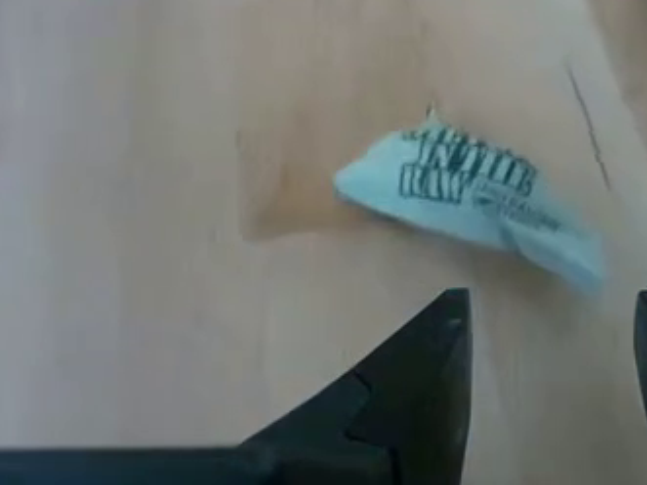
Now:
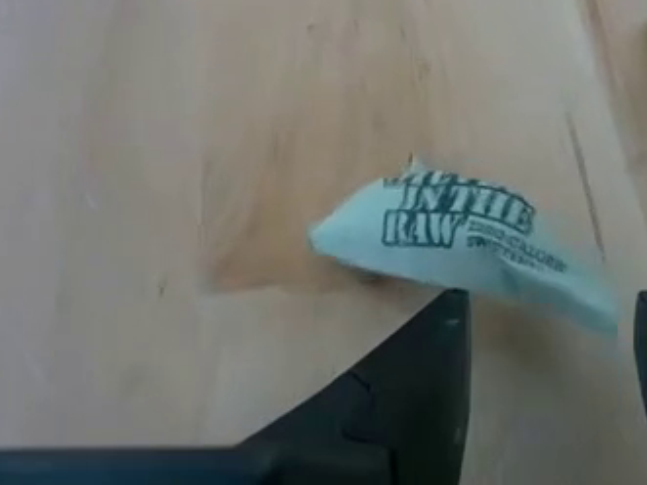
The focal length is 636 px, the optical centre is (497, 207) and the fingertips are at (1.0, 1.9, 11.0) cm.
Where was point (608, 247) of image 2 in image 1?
[611, 174]
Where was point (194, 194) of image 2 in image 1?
[230, 162]
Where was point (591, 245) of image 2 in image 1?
[594, 172]
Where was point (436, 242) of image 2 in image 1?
[446, 198]
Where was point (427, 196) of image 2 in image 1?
[440, 153]
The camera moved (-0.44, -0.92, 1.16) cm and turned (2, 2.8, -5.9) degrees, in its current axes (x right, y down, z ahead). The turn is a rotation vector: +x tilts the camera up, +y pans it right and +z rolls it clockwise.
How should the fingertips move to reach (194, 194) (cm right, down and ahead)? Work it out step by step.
Match in image 1: (230, 162)
Lens distortion: small
Corrected for the turn = (230, 162) rotated by (-2, -2.8, 5.9) degrees = (199, 154)
Parallax in y = 154 - 194 = -40 px
Pixels from centre = 154 - 207 = -53 px
Depth = (focal length · move down - pixels from centre · move ahead) / parallax = (636 · (-0.92) - (-53) · 1.16) / (-40) = (-585.12 - (-61.48)) / (-40) = -523.64 / (-40) = 13.1 cm
Right of the camera = (x - centre x) · depth / focal length = (194 - 497) · 13.1 / 636 = -6.2 cm
Down from the camera = (y - centre y) · depth / focal length = (194 - 207) · 13.1 / 636 = -0.3 cm
Offset = (right, down, depth) - fingertips = (-6.2, -0.3, 13.1) - (1.0, 1.9, 11.0) = (-7.2, -2.2, 2.1) cm
Would the fingertips close on that exact spot? no
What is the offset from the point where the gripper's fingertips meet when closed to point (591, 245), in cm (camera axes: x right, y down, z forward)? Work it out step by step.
Match in image 1: (594, 172)
Lens distortion: small
Corrected for the turn = (594, 172) rotated by (-2, -2.8, 5.9) degrees = (564, 203)
Parallax in y = 203 - 245 = -42 px
Pixels from centre = 203 - 207 = -4 px
Depth = (focal length · move down - pixels from centre · move ahead) / parallax = (636 · (-0.92) - (-4) · 1.16) / (-42) = (-585.12 - (-4.64)) / (-42) = -580.48 / (-42) = 13.8 cm
Right of the camera = (x - centre x) · depth / focal length = (591 - 497) · 13.8 / 636 = 2.0 cm
Down from the camera = (y - centre y) · depth / focal length = (245 - 207) · 13.8 / 636 = 0.8 cm
Offset = (right, down, depth) - fingertips = (2.0, 0.8, 13.8) - (1.0, 1.9, 11.0) = (1.0, -1.1, 2.8) cm
Would the fingertips close on that exact spot? no
